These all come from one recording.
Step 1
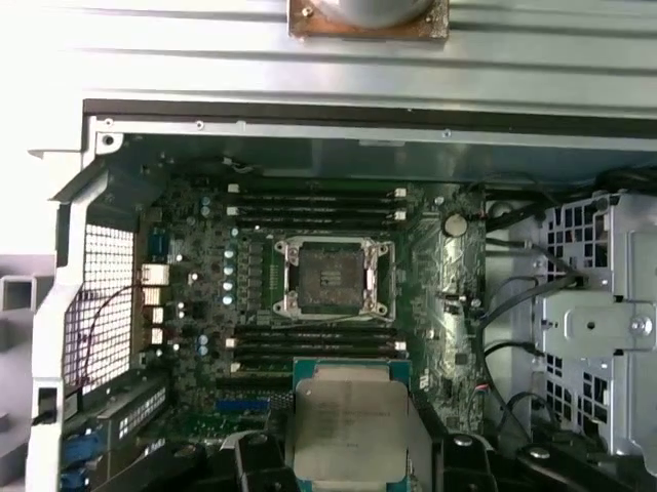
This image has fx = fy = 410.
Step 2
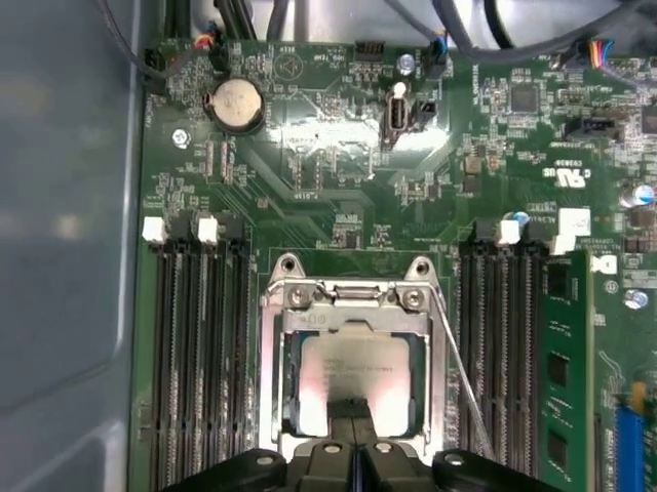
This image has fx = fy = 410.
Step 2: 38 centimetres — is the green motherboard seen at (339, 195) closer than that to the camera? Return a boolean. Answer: True
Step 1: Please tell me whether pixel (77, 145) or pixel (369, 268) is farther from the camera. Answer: Pixel (369, 268).
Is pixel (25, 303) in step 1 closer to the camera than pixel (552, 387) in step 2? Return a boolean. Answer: False
